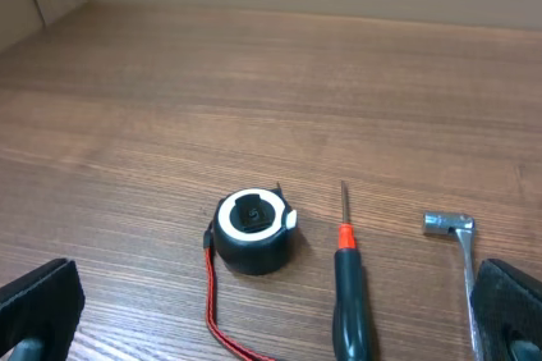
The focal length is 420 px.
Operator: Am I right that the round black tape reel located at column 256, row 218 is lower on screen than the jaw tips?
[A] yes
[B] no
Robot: [B] no
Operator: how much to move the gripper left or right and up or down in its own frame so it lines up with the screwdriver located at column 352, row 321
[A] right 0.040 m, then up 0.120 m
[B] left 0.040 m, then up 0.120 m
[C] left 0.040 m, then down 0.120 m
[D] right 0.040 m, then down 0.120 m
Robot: [D] right 0.040 m, then down 0.120 m
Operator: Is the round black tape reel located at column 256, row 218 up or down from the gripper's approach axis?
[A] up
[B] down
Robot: [B] down
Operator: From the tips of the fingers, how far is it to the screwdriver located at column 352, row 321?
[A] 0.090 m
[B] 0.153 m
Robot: [B] 0.153 m
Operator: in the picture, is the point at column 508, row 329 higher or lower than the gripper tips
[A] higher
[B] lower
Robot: [B] lower
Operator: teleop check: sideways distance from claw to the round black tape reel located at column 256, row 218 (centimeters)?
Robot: left 1.6 cm
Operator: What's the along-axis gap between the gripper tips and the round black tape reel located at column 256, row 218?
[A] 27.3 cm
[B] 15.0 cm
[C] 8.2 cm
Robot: [B] 15.0 cm
